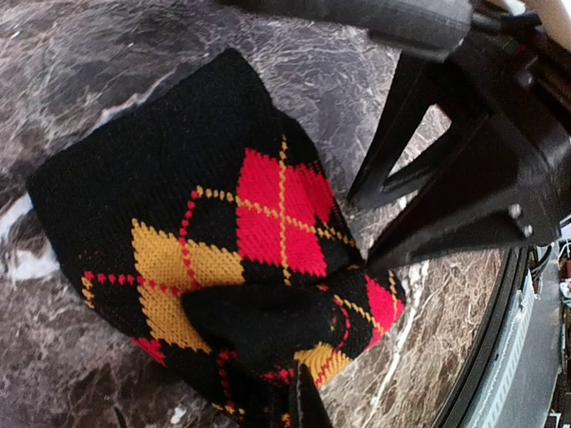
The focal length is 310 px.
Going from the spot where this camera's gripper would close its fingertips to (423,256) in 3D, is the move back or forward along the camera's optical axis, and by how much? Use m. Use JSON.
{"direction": "forward", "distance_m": 0.018}

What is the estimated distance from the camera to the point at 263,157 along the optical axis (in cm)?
10.3

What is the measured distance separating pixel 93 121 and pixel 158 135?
0.028m

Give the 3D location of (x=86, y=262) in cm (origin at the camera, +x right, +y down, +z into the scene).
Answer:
(-5.3, 1.3, 7.3)

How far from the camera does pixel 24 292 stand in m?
0.068

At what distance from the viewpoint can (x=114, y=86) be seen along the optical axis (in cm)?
9.4

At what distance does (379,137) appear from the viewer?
0.117 m

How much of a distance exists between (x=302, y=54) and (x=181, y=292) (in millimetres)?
132

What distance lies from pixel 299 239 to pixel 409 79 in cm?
7.4

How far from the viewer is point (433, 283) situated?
6.69 inches

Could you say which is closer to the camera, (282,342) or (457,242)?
(282,342)

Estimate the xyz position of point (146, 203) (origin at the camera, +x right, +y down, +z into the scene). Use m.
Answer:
(-0.038, -0.003, 0.083)

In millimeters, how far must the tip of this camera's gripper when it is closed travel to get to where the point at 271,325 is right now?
26

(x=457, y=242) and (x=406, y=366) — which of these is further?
(x=406, y=366)

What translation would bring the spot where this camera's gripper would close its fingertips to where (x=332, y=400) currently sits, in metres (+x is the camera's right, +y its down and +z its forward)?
(0.021, 0.027, 0.024)

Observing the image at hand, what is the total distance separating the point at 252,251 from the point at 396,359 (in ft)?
0.345

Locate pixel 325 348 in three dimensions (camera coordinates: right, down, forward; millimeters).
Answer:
(15, 42, 91)

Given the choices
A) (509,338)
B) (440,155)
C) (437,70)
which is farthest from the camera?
(509,338)

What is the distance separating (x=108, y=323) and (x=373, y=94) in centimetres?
18.2

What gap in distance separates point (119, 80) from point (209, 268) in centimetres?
7.6

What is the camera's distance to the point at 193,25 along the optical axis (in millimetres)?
117

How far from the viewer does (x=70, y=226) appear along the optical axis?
2.84 inches

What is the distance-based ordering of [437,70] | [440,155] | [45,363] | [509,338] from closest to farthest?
[45,363]
[437,70]
[440,155]
[509,338]

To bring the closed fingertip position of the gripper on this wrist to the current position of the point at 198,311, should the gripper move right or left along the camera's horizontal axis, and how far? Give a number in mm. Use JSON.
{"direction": "left", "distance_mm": 25}

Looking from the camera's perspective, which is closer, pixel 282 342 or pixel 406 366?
pixel 282 342

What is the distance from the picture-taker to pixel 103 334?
0.258 feet

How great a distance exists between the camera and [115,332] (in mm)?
81
